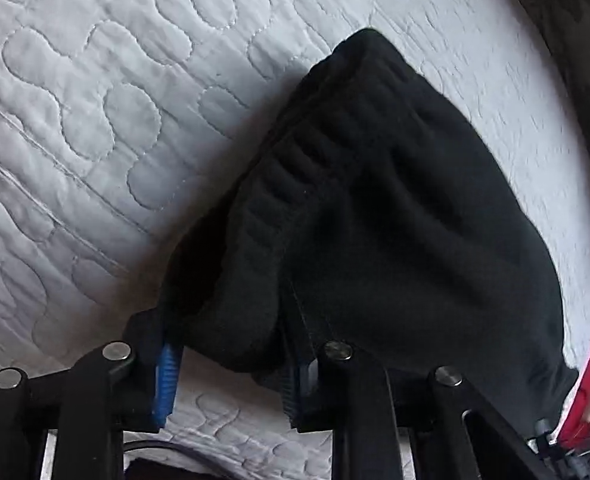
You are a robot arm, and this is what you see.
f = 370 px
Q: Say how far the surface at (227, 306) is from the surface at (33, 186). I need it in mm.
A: Close to 69 millimetres.
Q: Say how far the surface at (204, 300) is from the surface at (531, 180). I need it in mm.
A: Close to 302 millimetres.
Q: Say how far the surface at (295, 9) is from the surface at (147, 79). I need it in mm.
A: Close to 68 millimetres.
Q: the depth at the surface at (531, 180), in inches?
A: Roughly 11 inches from the viewpoint.
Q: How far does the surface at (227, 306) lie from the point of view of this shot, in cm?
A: Depth: 10 centimetres.
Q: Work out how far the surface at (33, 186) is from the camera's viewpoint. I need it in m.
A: 0.09 metres, roughly.
